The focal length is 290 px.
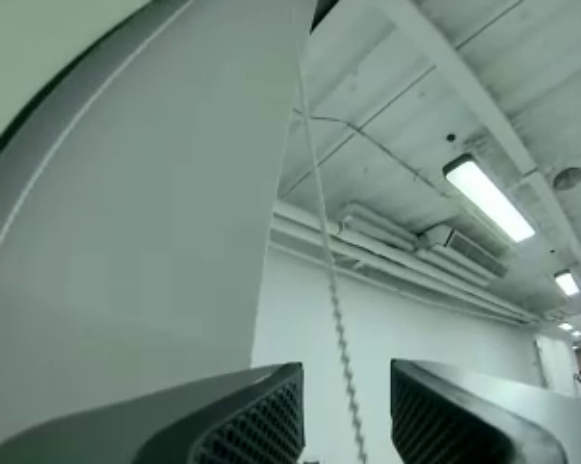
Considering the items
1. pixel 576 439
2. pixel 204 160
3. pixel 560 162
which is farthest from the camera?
pixel 560 162

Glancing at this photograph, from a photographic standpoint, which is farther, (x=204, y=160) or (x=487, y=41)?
(x=487, y=41)

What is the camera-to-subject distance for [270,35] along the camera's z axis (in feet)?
1.522

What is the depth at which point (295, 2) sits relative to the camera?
23.36 inches

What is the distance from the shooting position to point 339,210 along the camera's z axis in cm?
253.5

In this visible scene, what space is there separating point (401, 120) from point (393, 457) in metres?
2.681

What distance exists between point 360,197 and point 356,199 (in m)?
0.038

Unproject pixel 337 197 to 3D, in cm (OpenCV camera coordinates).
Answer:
(39.1, -29.4, 241.0)

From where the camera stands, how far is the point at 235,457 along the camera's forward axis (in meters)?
0.069

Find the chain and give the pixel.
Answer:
[339, 334]

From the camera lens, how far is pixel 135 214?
23.8cm

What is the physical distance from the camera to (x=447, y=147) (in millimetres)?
1785

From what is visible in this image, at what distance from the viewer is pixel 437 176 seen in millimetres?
2023

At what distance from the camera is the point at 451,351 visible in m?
2.910

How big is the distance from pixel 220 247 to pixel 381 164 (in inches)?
77.90

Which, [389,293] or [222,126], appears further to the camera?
[389,293]

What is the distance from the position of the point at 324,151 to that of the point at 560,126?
5.554 feet

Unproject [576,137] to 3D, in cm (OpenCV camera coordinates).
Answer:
(195.9, -67.3, 135.3)
